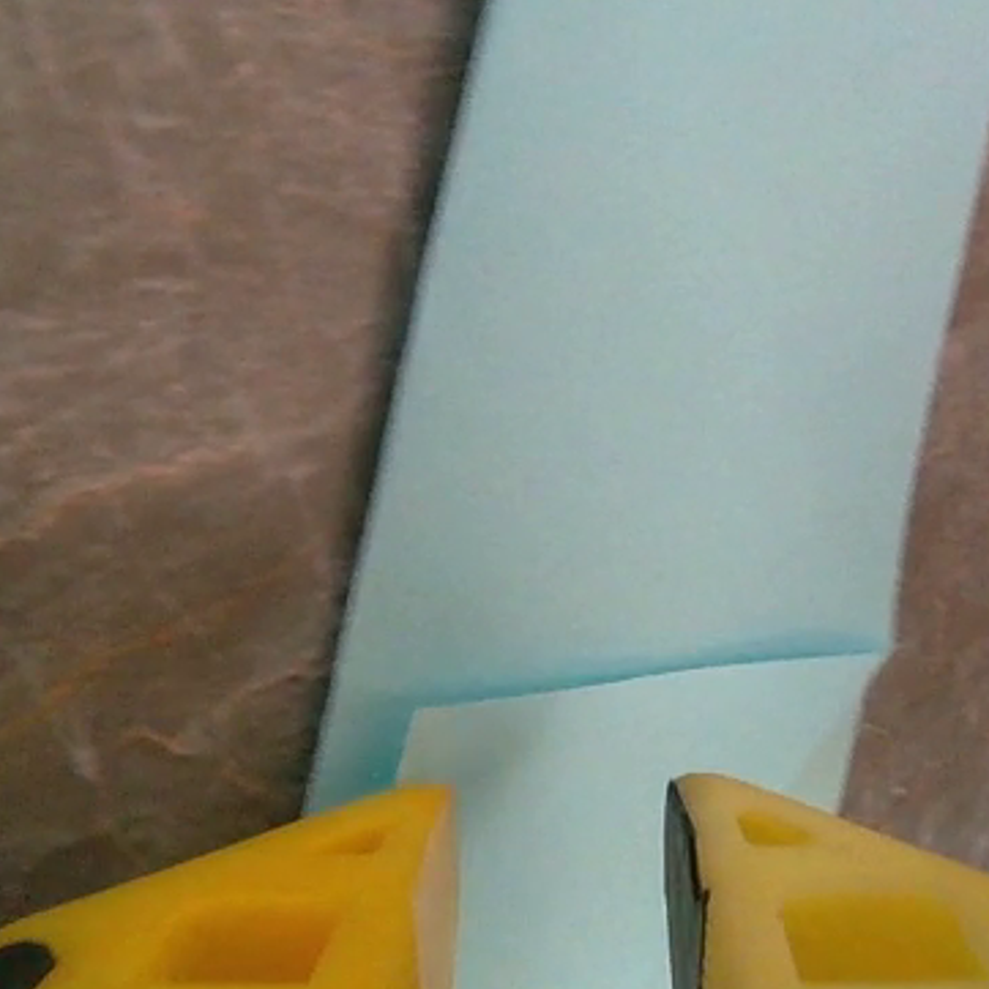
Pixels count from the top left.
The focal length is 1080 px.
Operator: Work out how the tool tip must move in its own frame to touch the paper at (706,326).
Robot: Right 0.6 inches, up 1.2 inches, forward 1.8 inches.
